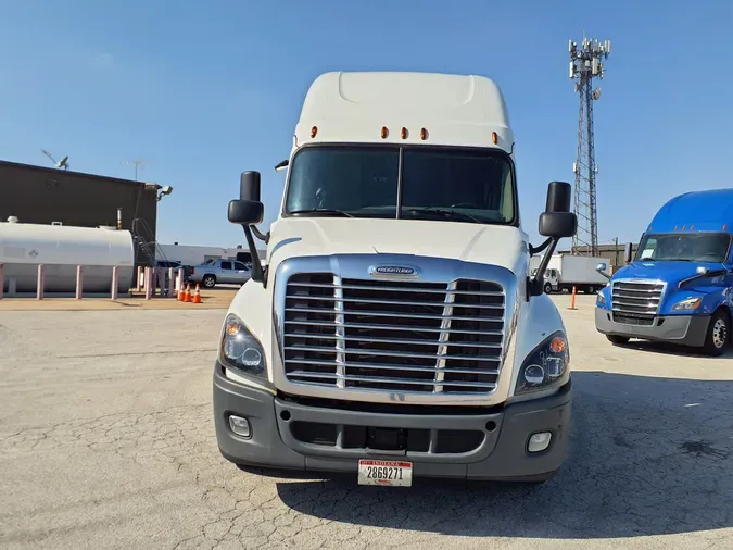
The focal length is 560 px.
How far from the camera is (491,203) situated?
15.5 feet

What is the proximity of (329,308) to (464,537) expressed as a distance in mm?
1597

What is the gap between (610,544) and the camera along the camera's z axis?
3.33 m

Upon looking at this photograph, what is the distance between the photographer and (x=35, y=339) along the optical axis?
10.2 m

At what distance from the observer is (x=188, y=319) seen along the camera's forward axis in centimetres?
1507

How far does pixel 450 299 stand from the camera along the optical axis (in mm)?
3381

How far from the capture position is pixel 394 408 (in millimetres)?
3395

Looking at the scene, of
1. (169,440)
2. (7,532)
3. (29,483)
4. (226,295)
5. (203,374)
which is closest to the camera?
(7,532)

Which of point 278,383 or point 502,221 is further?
point 502,221

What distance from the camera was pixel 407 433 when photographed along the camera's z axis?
10.9 ft

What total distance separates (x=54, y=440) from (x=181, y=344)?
5.69 m

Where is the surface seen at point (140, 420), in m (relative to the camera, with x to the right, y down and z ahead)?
(-2.22, 1.42, 5.48)

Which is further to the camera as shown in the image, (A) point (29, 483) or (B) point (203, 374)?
(B) point (203, 374)

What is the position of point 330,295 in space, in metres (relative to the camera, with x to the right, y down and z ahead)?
(-0.22, 0.12, 3.41)

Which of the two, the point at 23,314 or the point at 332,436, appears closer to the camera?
the point at 332,436

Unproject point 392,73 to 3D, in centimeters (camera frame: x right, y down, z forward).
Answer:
(27, -210, 582)

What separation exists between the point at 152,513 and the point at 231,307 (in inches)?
54.5

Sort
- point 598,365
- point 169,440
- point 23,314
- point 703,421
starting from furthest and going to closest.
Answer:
point 23,314 > point 598,365 > point 703,421 > point 169,440

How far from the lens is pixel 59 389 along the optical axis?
657 centimetres

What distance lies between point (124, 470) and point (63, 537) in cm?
101

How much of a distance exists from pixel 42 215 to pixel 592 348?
80.5 feet

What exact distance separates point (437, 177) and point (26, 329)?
33.9 feet

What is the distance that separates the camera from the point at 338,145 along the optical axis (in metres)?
4.96
